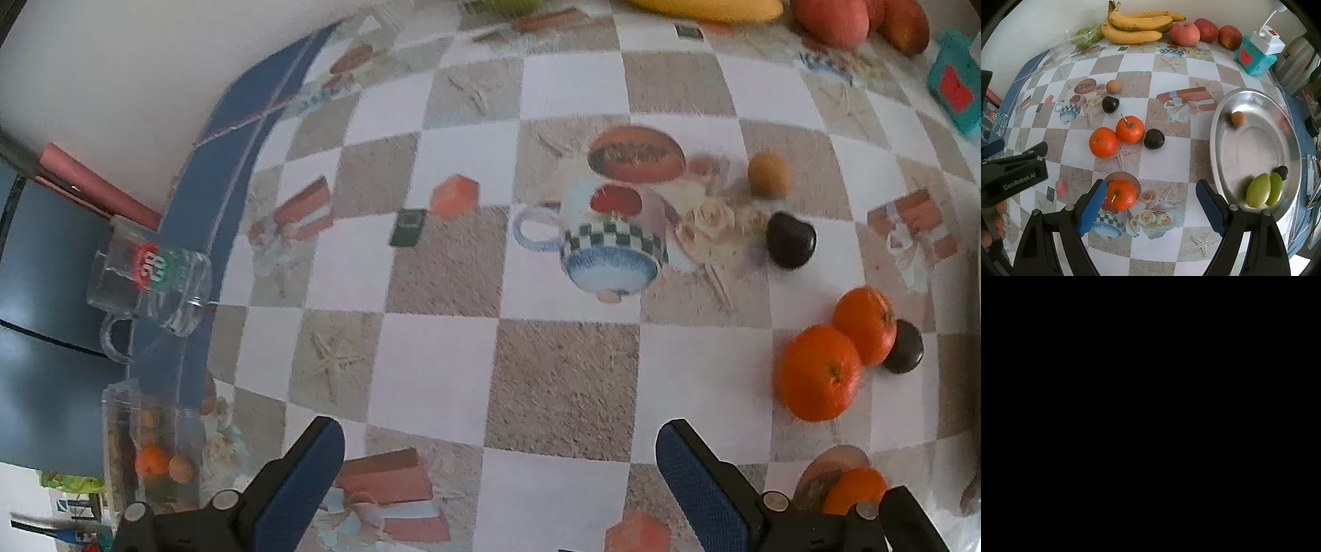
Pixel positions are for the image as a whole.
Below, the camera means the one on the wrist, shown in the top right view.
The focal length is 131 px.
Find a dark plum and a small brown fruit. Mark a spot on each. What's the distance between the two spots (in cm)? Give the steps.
Dark plum: at (1154, 139), depth ≈ 16.3 cm
Small brown fruit: at (1113, 86), depth ≈ 19.1 cm
Difference in the image plane ≈ 11.0 cm
Depth difference = 19.1 - 16.3 = 2.8 cm
Distance = sqrt(difference in the image plane^2 + depth difference^2) = sqrt(11.0^2 + 2.8^2) = 11.4 cm
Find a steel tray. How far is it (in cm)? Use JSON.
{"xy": [1219, 131], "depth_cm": 16.9}
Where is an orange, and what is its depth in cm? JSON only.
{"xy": [1121, 194], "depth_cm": 13.8}
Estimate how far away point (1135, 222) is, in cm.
15.2
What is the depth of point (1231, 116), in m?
0.175
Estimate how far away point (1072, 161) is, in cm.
18.0
